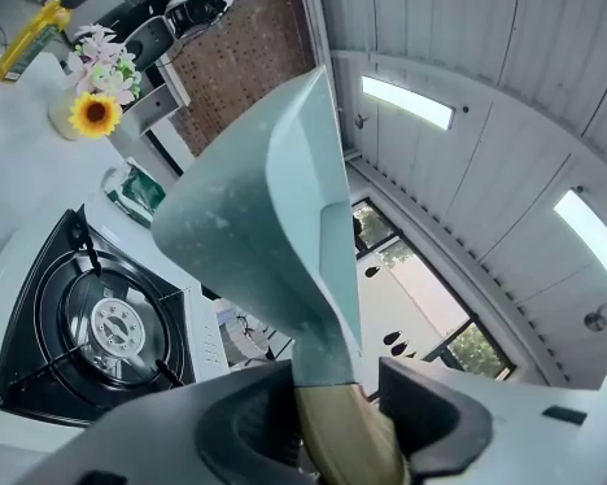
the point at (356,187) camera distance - 339 centimeters
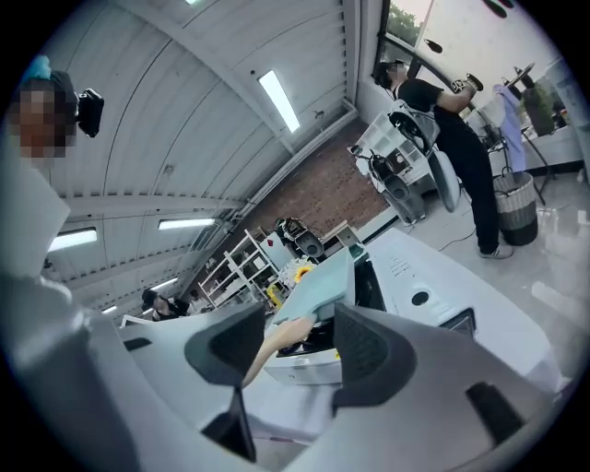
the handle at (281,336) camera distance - 15 centimeters
